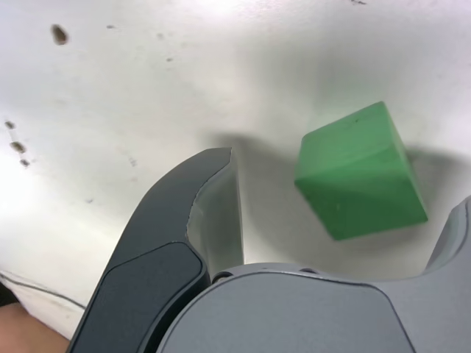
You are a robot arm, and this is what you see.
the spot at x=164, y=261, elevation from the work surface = 10 centimeters.
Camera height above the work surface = 13 centimeters.
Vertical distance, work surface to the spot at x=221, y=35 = 0 centimeters.
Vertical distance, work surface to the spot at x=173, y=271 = 10 centimeters.
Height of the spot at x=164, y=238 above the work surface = 9 centimeters.
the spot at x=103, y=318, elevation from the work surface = 11 centimeters.
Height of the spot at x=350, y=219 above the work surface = 4 centimeters.
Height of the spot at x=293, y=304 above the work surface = 11 centimeters.
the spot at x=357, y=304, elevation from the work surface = 10 centimeters.
